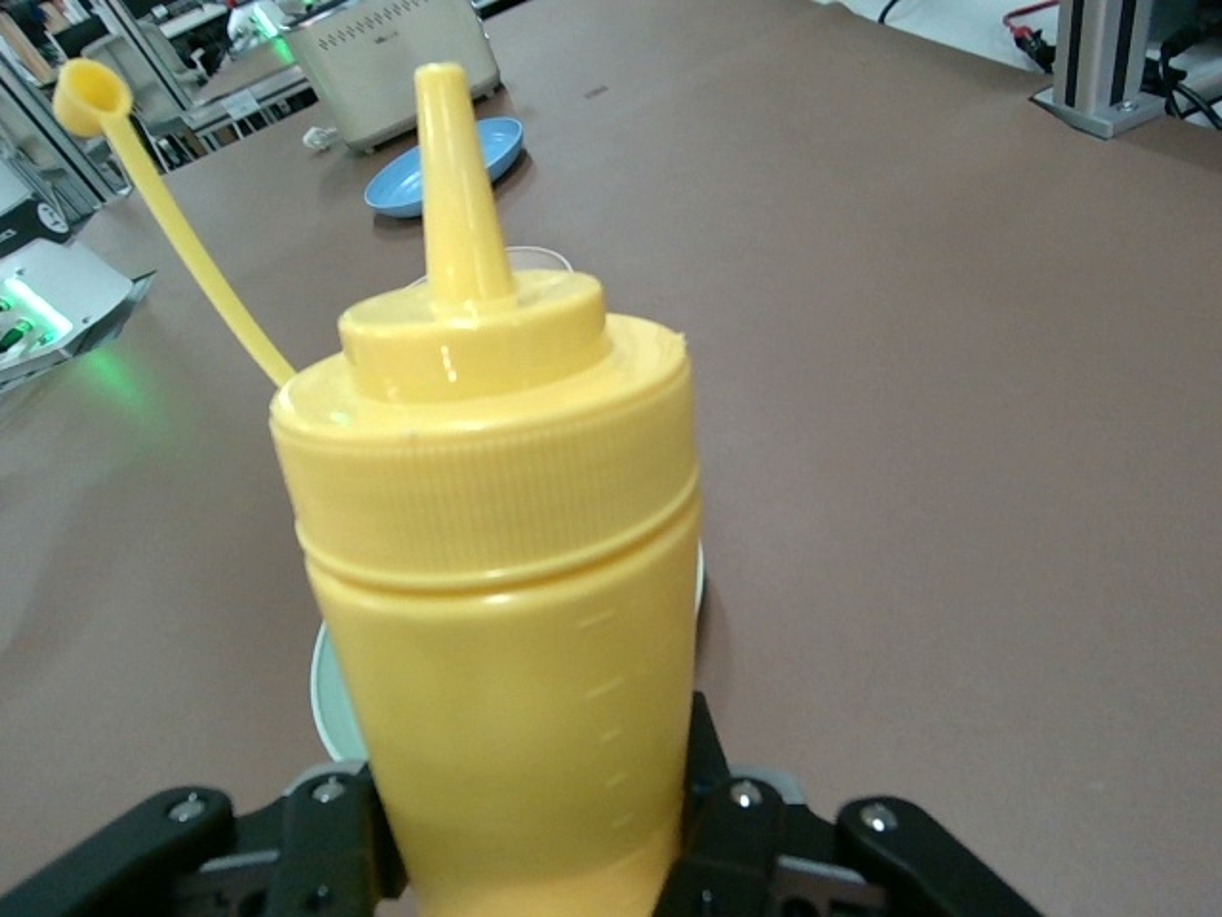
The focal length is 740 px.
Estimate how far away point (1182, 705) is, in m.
0.25
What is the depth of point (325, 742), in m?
0.32
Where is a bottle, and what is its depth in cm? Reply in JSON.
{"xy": [489, 457], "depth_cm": 8.1}
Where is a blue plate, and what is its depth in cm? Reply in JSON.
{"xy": [396, 190], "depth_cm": 83.6}
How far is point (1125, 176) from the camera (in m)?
0.46
